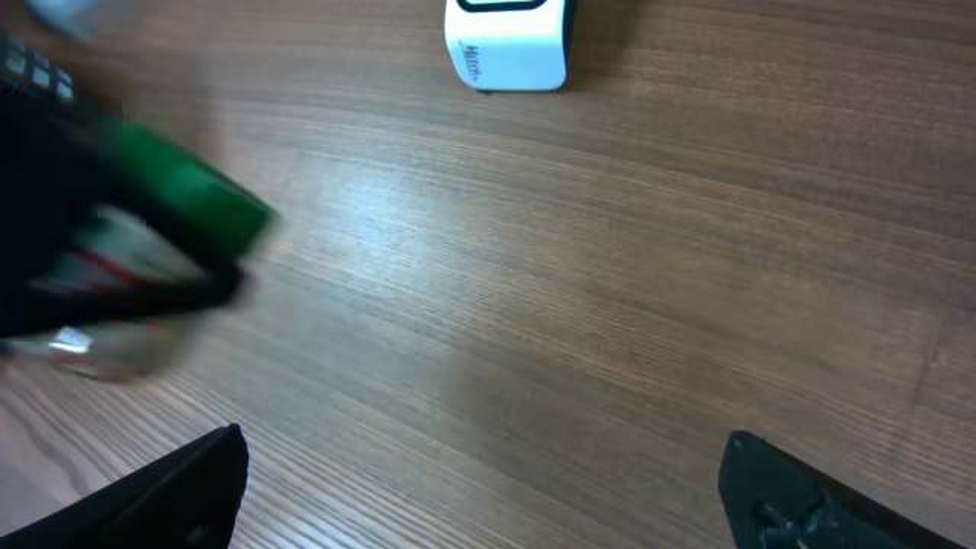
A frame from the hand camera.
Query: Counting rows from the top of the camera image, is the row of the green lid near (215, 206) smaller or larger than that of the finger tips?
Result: smaller
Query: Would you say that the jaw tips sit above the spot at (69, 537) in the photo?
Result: yes
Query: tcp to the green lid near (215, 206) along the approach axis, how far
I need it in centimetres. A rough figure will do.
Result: 10
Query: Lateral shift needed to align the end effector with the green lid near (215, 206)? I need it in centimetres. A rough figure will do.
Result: 10 to the left
